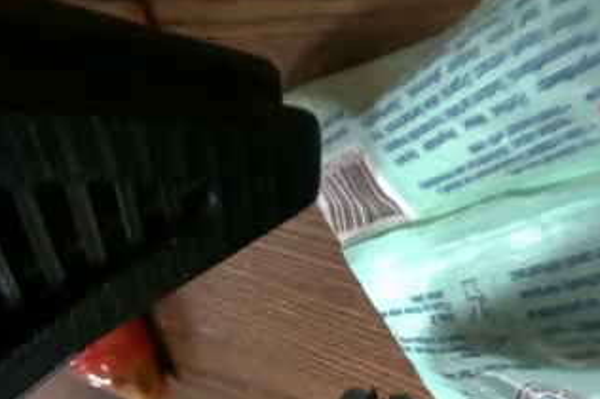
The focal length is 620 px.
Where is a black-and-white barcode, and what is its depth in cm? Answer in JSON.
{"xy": [357, 202], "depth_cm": 10.5}
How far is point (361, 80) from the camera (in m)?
0.101
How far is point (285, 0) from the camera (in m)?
0.124
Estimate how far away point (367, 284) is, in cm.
11.2
